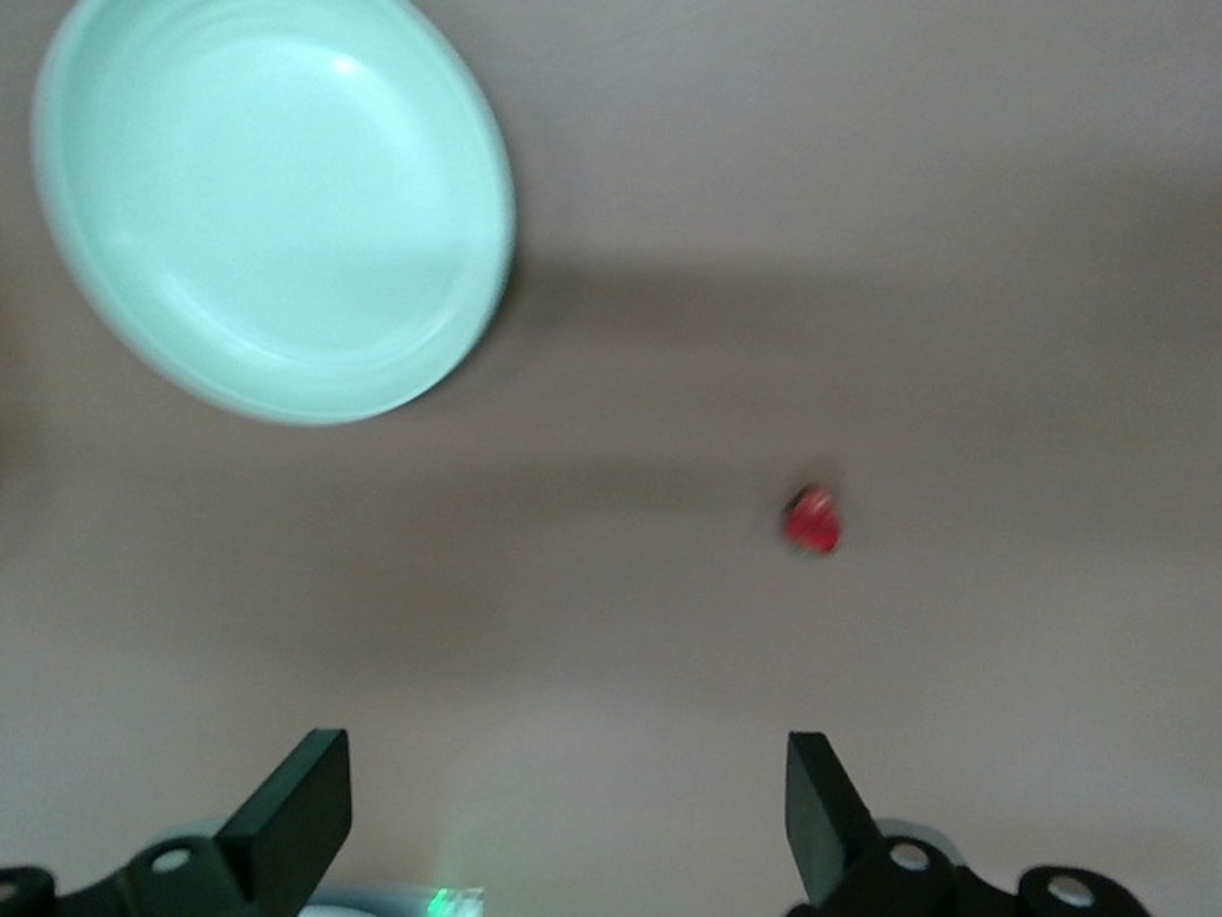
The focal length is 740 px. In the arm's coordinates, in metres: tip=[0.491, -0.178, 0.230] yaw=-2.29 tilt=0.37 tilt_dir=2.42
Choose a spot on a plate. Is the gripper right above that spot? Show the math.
Plate: at (273, 176)
Where the gripper would land: (595, 384)
Gap right in the picture ≈ -0.143 m
Gap up in the picture ≈ 0.101 m
Picture right, in the arm's axes = (cos(yaw), sin(yaw)) = (cos(-2.29), sin(-2.29)) = (-0.659, -0.752)
Picture up, in the arm's axes = (-sin(yaw), cos(yaw)) = (0.752, -0.659)
Move = gap right × picture right + gap up × picture up = -0.143 × (-0.659, -0.752) + 0.101 × (0.752, -0.659) = (0.170, 0.041) m
New position = tip + move = (0.491, -0.178) + (0.170, 0.041) = (0.661, -0.137) m
Length of the move = √(0.170² + 0.041²) = 0.175 m
Lined up (within 0.02 m)? 0.175 ≥ 0.02, so no
